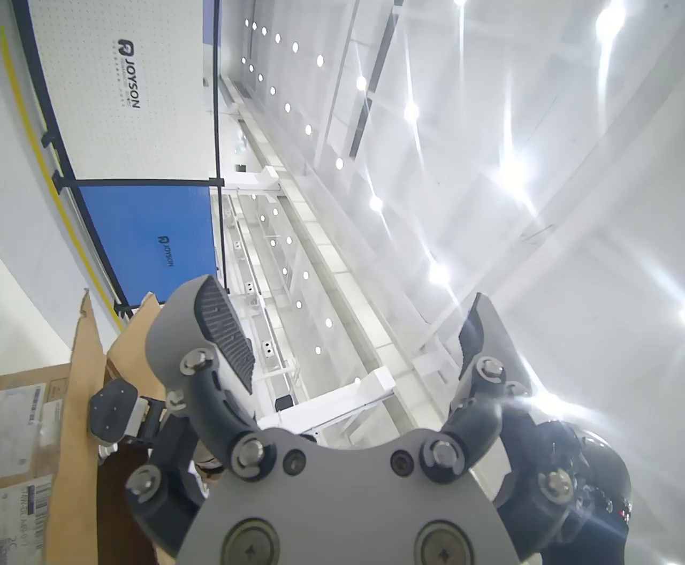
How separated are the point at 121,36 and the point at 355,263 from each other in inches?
221.70

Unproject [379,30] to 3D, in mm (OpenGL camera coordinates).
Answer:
(548, 4981, -4771)

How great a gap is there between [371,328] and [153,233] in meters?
4.720

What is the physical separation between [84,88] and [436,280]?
522.9 cm

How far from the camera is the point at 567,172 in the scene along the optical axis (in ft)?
10.572

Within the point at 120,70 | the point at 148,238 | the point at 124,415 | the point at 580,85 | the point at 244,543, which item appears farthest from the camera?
the point at 580,85

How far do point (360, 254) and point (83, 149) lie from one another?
5.310 meters

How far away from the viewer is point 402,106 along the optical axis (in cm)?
492.6

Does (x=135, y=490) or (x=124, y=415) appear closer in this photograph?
(x=135, y=490)

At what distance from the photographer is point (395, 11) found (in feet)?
14.595

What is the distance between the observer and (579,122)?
296.0 cm

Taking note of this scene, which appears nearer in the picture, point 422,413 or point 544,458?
point 544,458

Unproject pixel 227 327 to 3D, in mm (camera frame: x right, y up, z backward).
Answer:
(-48, -18, -98)

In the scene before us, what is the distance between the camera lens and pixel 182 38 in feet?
4.904

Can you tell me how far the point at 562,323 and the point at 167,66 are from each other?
16.722 ft

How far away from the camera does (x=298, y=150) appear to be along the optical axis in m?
7.833

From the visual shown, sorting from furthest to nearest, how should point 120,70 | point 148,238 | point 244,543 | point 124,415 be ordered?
point 148,238
point 120,70
point 124,415
point 244,543

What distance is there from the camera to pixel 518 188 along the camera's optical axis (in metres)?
3.754

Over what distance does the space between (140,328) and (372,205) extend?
608.4 centimetres

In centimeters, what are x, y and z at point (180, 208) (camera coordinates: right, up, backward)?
(-154.0, 66.5, -225.0)

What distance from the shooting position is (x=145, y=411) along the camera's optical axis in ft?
0.829

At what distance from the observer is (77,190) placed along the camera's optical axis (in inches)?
70.61

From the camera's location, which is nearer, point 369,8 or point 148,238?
point 148,238
